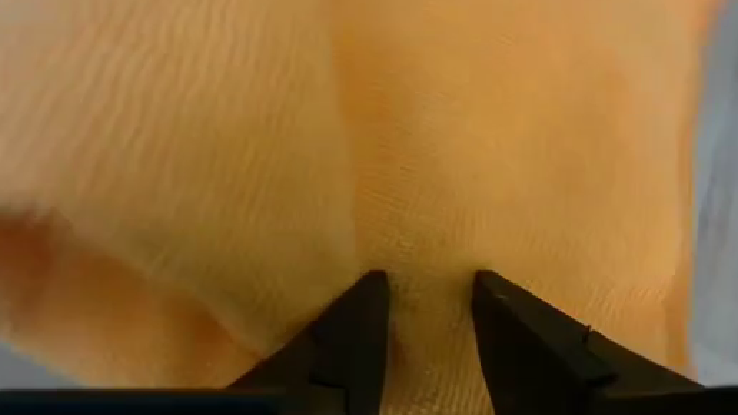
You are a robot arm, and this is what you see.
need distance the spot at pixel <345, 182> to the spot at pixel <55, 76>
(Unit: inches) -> 2.4 inches
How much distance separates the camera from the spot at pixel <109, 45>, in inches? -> 3.7 inches
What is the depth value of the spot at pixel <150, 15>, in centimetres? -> 9.8 centimetres
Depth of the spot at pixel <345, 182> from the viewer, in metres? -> 0.111 metres
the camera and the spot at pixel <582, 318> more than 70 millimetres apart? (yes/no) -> yes
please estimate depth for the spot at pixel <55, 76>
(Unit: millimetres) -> 91 millimetres
